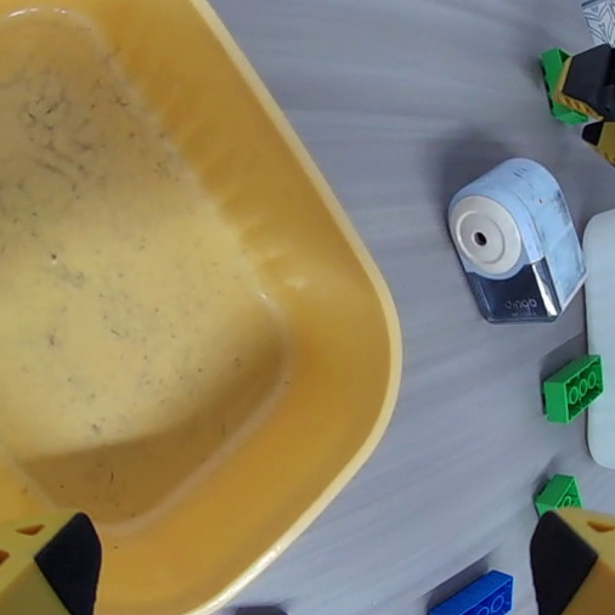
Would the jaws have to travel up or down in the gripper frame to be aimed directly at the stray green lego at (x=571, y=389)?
Down.
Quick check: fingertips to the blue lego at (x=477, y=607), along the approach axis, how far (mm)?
96 mm.
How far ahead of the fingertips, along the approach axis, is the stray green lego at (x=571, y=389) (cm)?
20.5 cm.
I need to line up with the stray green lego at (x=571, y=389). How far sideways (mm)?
Right 195 mm.
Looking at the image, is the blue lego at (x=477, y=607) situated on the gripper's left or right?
Right.
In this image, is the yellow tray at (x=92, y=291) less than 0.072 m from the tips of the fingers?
No.
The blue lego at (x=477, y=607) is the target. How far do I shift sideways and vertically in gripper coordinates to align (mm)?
Right 115 mm; down 218 mm.
